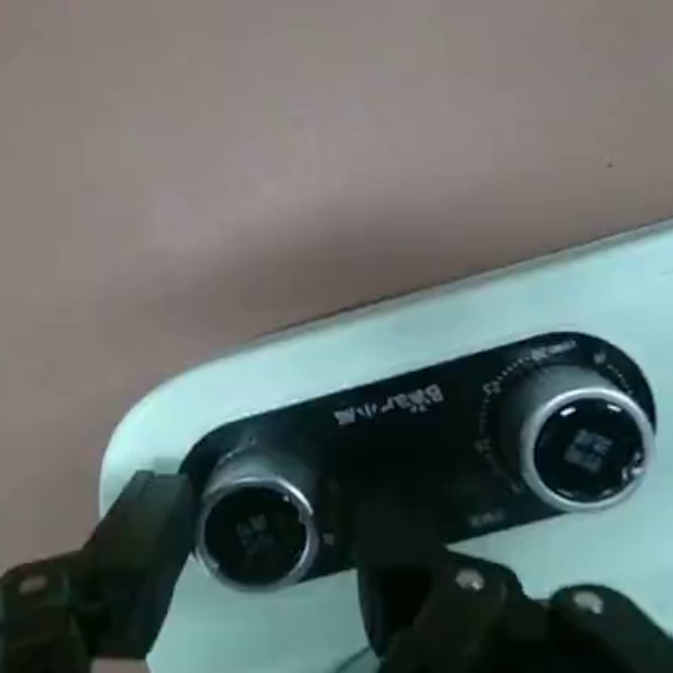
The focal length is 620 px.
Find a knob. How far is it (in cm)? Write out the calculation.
Pixel: (576, 437)
Edge pixels: (527, 485), (621, 391)
Size in the image = sqrt((621 - 527)^2 + (485 - 391)^2) = 133 px
Actual size ≈ 3.2 cm
Depth = focal length * actual size / size in the image = 620 * 3.2 / 133 = 14.9 cm
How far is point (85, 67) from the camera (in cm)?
21.9
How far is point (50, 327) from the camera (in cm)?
23.0
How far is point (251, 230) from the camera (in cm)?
22.2
